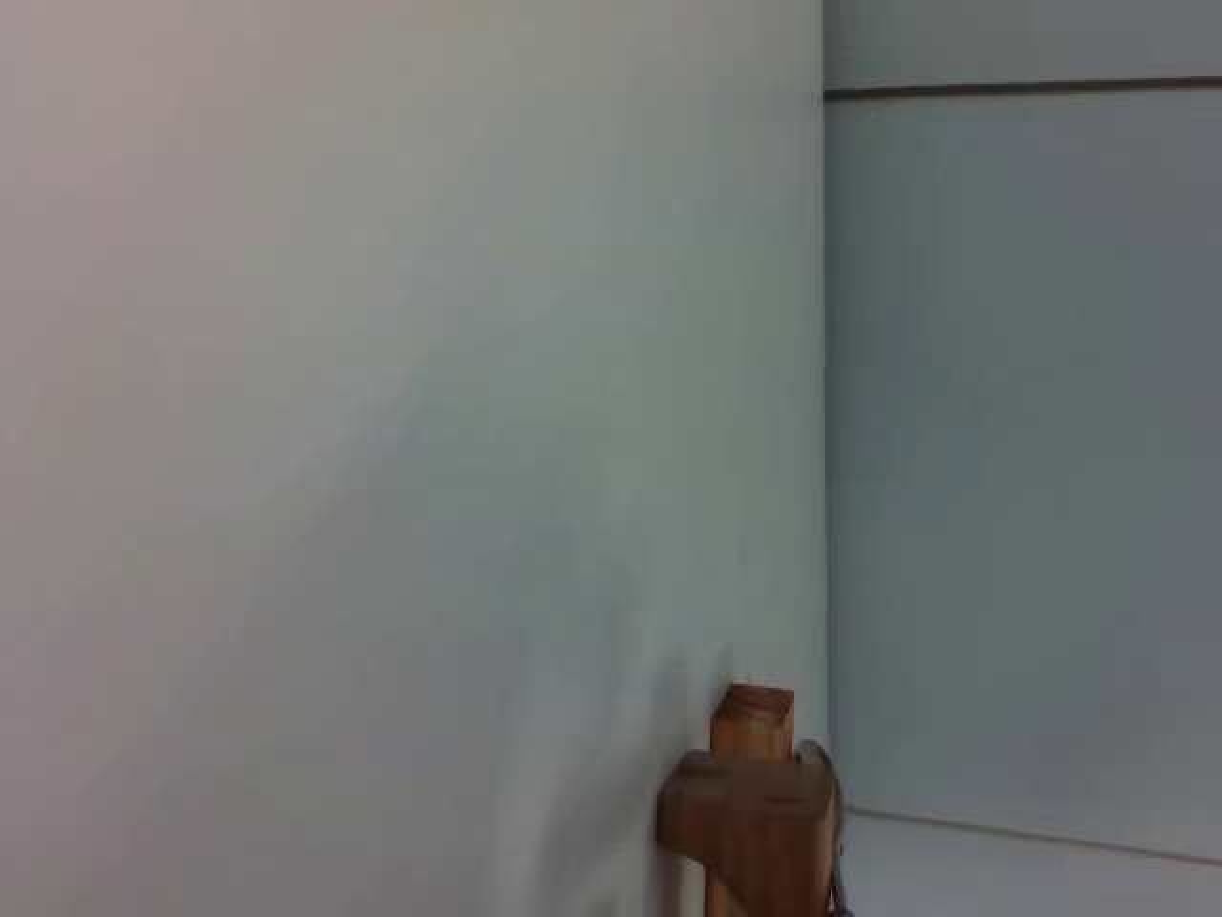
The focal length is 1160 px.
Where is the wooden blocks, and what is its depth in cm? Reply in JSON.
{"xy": [749, 824], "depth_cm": 19.9}
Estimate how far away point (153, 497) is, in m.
0.075
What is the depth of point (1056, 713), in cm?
56.3
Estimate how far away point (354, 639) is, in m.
0.102
